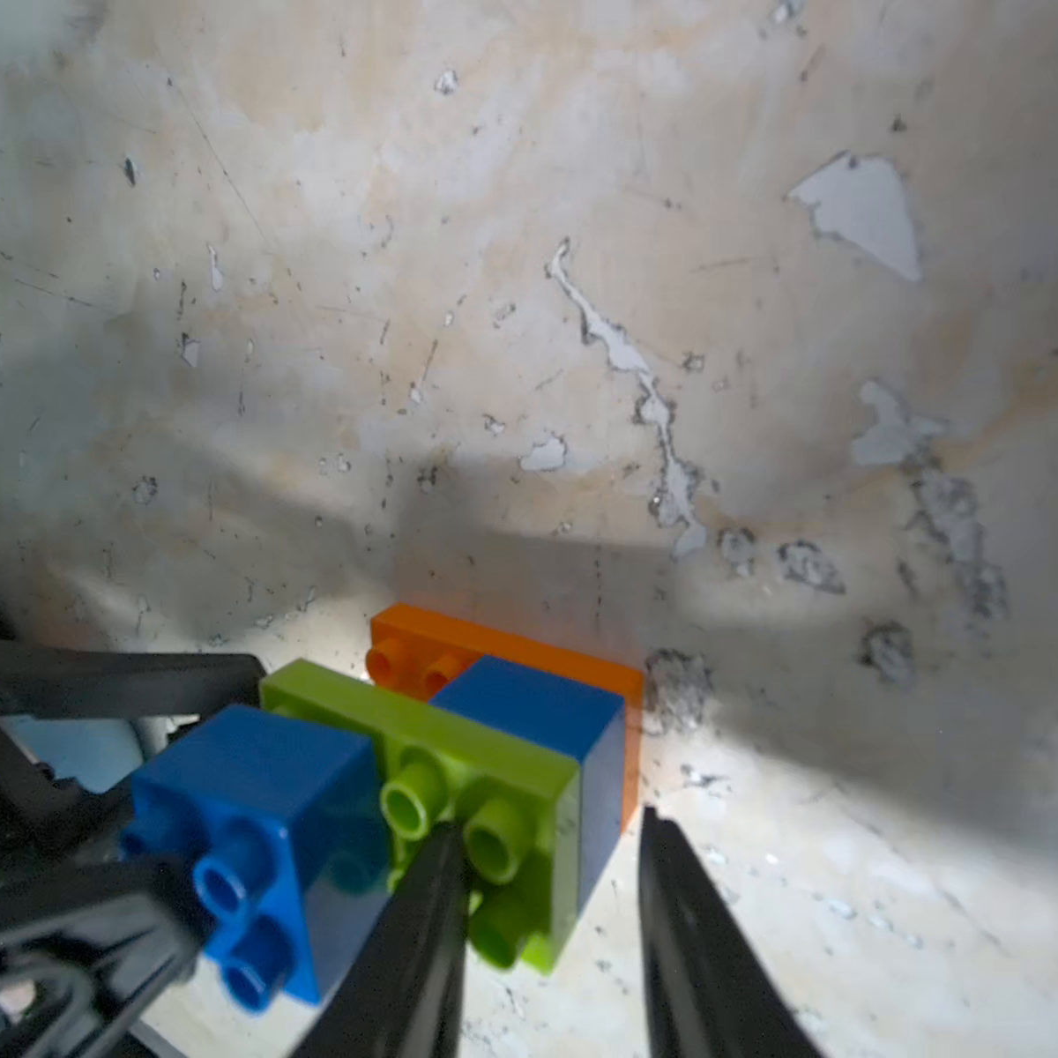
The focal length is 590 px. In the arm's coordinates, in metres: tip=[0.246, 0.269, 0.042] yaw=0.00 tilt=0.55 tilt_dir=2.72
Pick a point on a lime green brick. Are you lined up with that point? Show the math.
Lime green brick: at (456, 769)
Spot straight below the gripper: (539, 854)
Error right in the picture ~ -0.012 m
Error up in the picture ~ 0.014 m
Picture right, in the arm's axes = (cos(yaw), sin(yaw)) = (cos(0.00), sin(0.00)) = (1.000, 0.000)
Picture up, in the arm's axes = (-sin(yaw), cos(yaw)) = (0.000, 1.000)
Move = error right * picture right + error up * picture up = -0.012 * (1.000, 0.000) + 0.014 * (0.000, 1.000) = (-0.012, 0.014) m
New position = tip + move = (0.246, 0.269) + (-0.012, 0.014) = (0.234, 0.283) m
Length of the move = sqrt((-0.012)**2 + 0.014**2) = 0.018 m
Lined up (within 0.02 m)? 0.018 < 0.02, so yes
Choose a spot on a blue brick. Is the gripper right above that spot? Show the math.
Blue brick: at (257, 799)
Spot straight below the gripper: (539, 854)
Error right in the picture ~ -0.034 m
Error up in the picture ~ 0.013 m
Picture right, in the arm's axes = (cos(yaw), sin(yaw)) = (cos(0.00), sin(0.00)) = (1.000, 0.000)
Picture up, in the arm's axes = (-sin(yaw), cos(yaw)) = (0.000, 1.000)
Move = error right * picture right + error up * picture up = -0.034 * (1.000, 0.000) + 0.013 * (0.000, 1.000) = (-0.034, 0.013) m
New position = tip + move = (0.246, 0.269) + (-0.034, 0.013) = (0.212, 0.282) m
Length of the move = sqrt((-0.034)**2 + 0.013**2) = 0.036 m
Lined up (within 0.02 m)? 0.036 >= 0.02, so no
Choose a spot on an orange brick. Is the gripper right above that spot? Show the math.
Orange brick: at (427, 648)
Spot straight below the gripper: (539, 854)
Error right in the picture ~ -0.040 m
Error up in the picture ~ 0.016 m
Picture right, in the arm's axes = (cos(yaw), sin(yaw)) = (cos(0.00), sin(0.00)) = (1.000, 0.000)
Picture up, in the arm's axes = (-sin(yaw), cos(yaw)) = (0.000, 1.000)
Move = error right * picture right + error up * picture up = -0.040 * (1.000, 0.000) + 0.016 * (0.000, 1.000) = (-0.040, 0.016) m
New position = tip + move = (0.246, 0.269) + (-0.040, 0.016) = (0.206, 0.285) m
Length of the move = sqrt((-0.040)**2 + 0.016**2) = 0.043 m
Lined up (within 0.02 m)? 0.043 >= 0.02, so no
